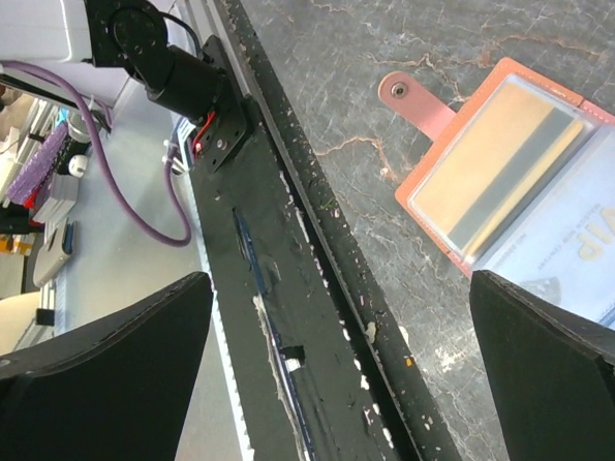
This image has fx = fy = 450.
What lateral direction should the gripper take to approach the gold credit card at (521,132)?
right
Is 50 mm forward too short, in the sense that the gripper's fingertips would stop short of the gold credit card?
yes
